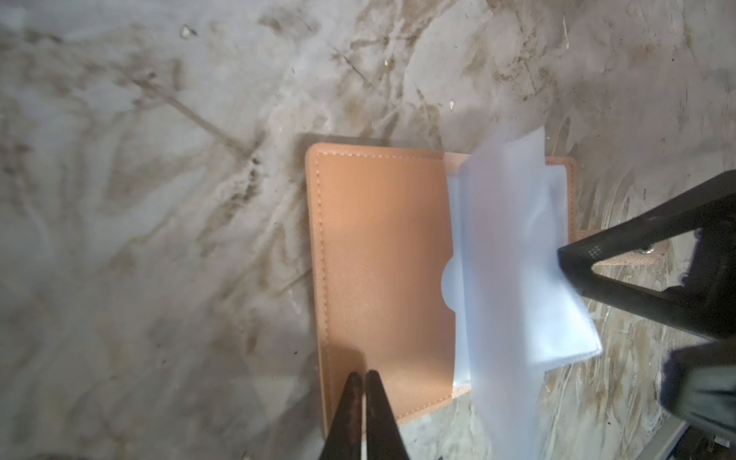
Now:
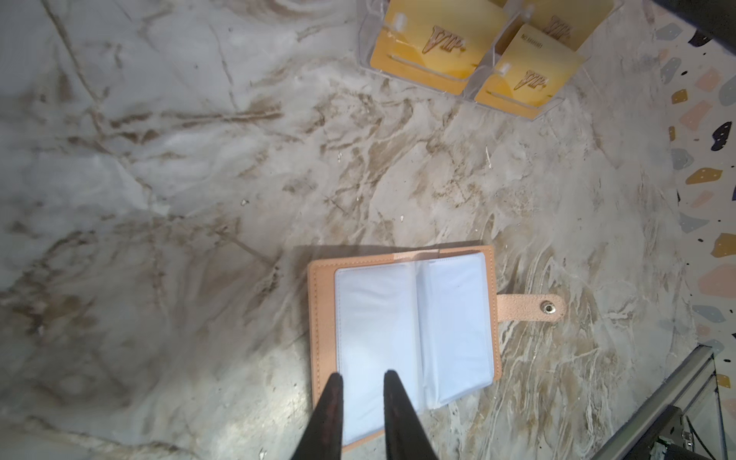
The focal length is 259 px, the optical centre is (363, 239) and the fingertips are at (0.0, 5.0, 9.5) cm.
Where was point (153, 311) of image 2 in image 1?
[11, 219]
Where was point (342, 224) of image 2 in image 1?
[363, 101]
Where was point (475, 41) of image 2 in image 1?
out of view
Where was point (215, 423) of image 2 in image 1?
[159, 417]
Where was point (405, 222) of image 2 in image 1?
[456, 113]
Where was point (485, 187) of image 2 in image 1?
[561, 76]
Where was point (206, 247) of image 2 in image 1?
[116, 106]
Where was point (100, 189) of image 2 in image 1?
out of view
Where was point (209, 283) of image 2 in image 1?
[128, 175]
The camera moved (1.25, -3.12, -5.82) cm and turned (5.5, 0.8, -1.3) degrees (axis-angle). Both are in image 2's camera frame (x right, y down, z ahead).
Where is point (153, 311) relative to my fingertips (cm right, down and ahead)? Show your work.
Same point in image 1: (11, 219)
Lens distortion: small
Without the rotation = (11, 219) rotated by (-5.5, -0.8, 1.3) degrees = (2, 236)
Parallax in x = 2 - 153 = -151 px
Pixels from centre = 2 - 363 = -361 px
Depth = (focal length × move right - pixels from centre × move ahead) / parallax = (259 × 1.25 - (-361) × (-5.82)) / (-151) = (323.75 - 2101.02) / (-151) = -1777.27 / (-151) = 11.8 cm
Right of the camera ≈ -9.6 cm
Down from the camera ≈ 3.1 cm
Offset = (right, down, depth) - fingertips = (-9.6, 3.1, 11.8) - (0.0, 5.0, 9.5) = (-9.6, -1.9, 2.3) cm
Between the fingers? no
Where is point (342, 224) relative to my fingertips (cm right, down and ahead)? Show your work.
Same point in image 1: (363, 101)
Lens distortion: small
Without the rotation = (363, 101) rotated by (-5.5, -0.8, 1.3) degrees = (362, 131)
Parallax in y = 131 - 224 = -93 px
Pixels from centre = 131 - 239 = -108 px
Depth = (focal length × move down - pixels from centre × move ahead) / parallax = (259 × (-3.12) - (-108) × (-5.82)) / (-93) = (-808.08 - 628.56) / (-93) = -1436.64 / (-93) = 15.4 cm
Right of the camera = (x - centre x) × depth / focal length = (342 - 363) × 15.4 / 259 = -1.2 cm
Down from the camera = (y - centre y) × depth / focal length = (224 - 239) × 15.4 / 259 = -0.9 cm
Offset = (right, down, depth) - fingertips = (-1.2, -0.9, 15.4) - (0.0, 5.0, 9.5) = (-1.2, -5.9, 5.9) cm
Between the fingers? no
